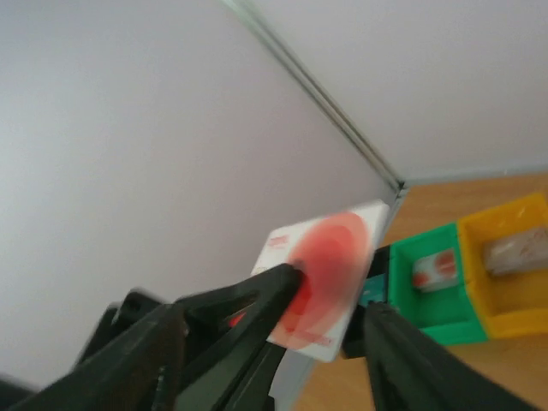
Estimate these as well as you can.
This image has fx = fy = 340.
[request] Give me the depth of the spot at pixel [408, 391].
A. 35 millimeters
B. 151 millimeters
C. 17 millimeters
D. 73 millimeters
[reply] D
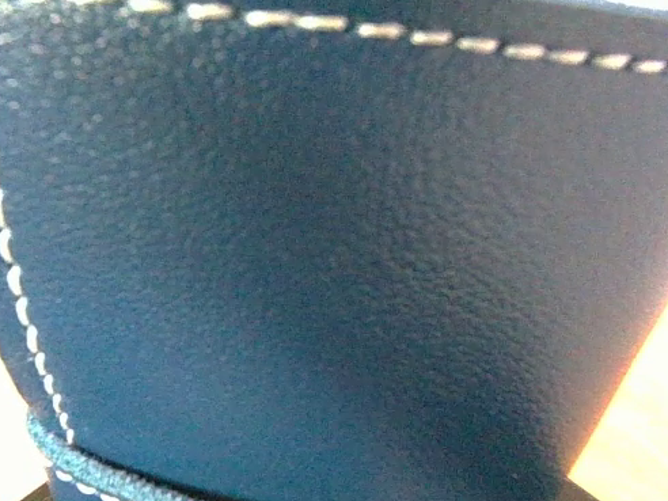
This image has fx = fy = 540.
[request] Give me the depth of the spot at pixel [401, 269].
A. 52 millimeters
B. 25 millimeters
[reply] A
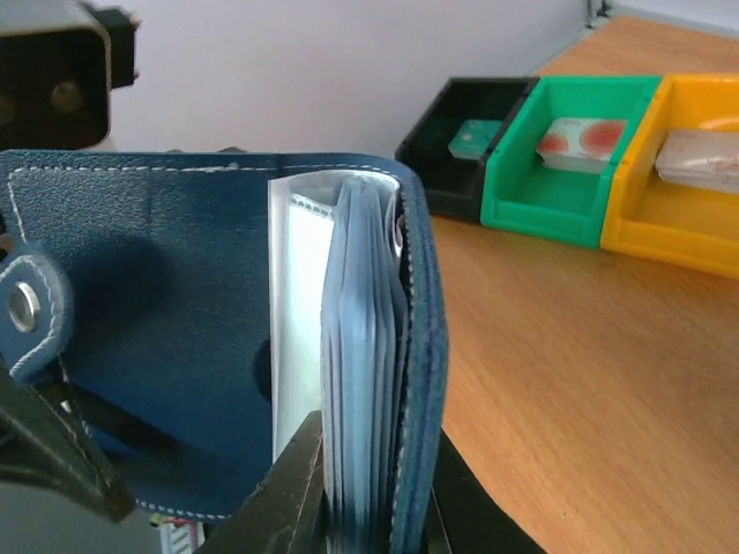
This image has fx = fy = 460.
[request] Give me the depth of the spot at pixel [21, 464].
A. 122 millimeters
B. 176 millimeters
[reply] A
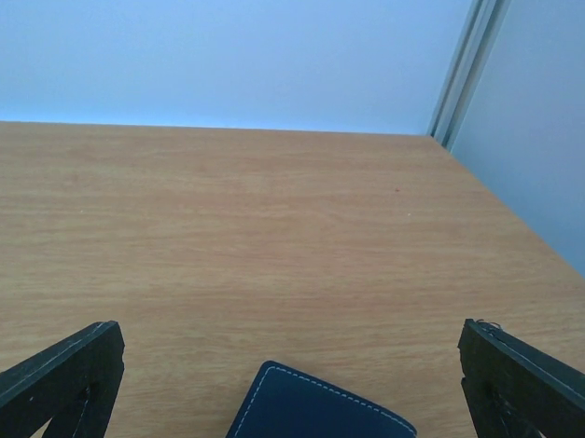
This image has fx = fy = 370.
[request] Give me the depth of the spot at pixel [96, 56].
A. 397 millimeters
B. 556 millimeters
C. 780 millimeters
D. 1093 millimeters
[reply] A
